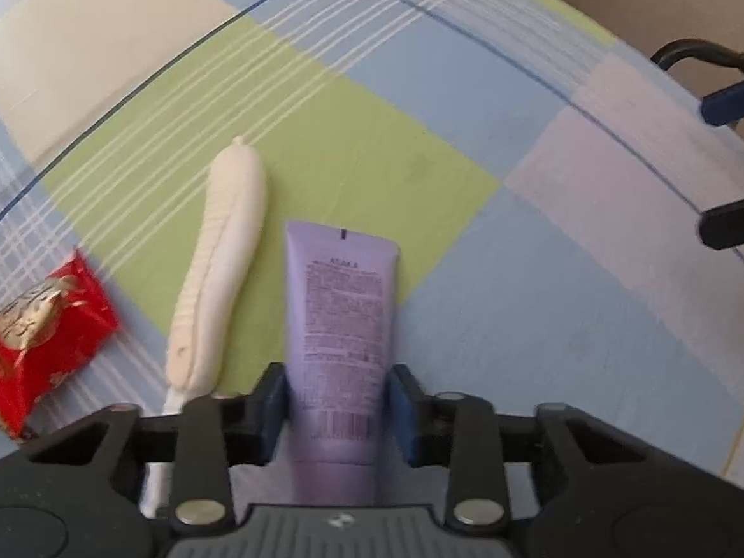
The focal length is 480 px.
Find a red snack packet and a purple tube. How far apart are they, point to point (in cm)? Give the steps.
Red snack packet: pixel (48, 333), depth ~ 15.6 cm
Purple tube: pixel (341, 276), depth ~ 13.8 cm
Difference across the image ~ 11.5 cm
Depth difference = 15.6 - 13.8 = 1.8 cm
Total distance = sqrt(difference across the image**2 + depth difference**2) = sqrt(11.5**2 + 1.8**2) = 11.6 cm
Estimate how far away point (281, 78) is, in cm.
23.3
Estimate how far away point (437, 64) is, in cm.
24.2
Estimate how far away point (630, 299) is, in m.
0.19
